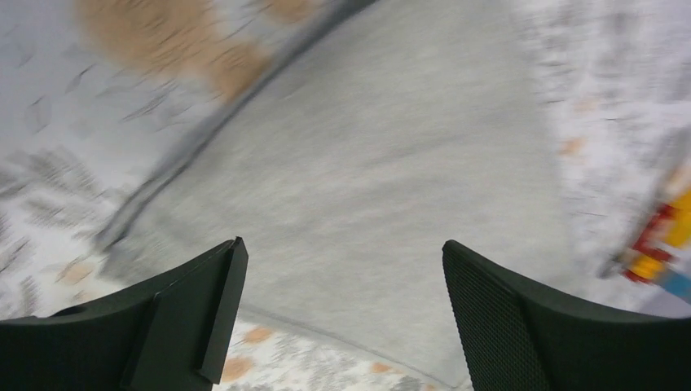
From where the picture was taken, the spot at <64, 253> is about 17 cm away.
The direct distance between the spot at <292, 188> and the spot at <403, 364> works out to 29 cm.
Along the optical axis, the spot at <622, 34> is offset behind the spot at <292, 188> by 5 cm.
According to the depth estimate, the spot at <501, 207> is 31 cm from the camera.
